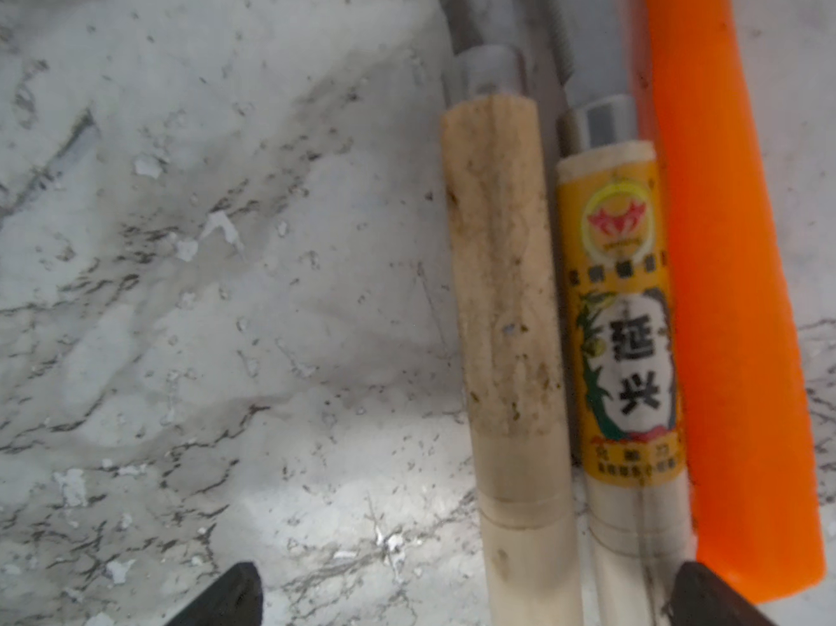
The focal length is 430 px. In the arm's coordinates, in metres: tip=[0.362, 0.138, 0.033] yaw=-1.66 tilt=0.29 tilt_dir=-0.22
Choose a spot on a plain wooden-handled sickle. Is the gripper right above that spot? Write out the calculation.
Plain wooden-handled sickle: pixel (488, 135)
Spot straight below the gripper: (454, 522)
Offset right in the picture ≈ 0.005 m
Offset up in the picture ≈ 0.090 m
Picture right, in the arm's axes = (cos(yaw), sin(yaw)) = (cos(-1.66), sin(-1.66)) = (-0.089, -0.996)
Picture up, in the arm's axes = (-sin(yaw), cos(yaw)) = (0.996, -0.089)
Move = offset right × picture right + offset up × picture up = 0.005 × (-0.089, -0.996) + 0.090 × (0.996, -0.089) = (0.089, -0.013) m
Goal = tip + move = (0.362, 0.138) + (0.089, -0.013) = (0.451, 0.125) m
Distance to move = √(0.089² + (-0.013)²) = 0.090 m
Lined up (within 0.02 m)? 0.090 ≥ 0.02, so no
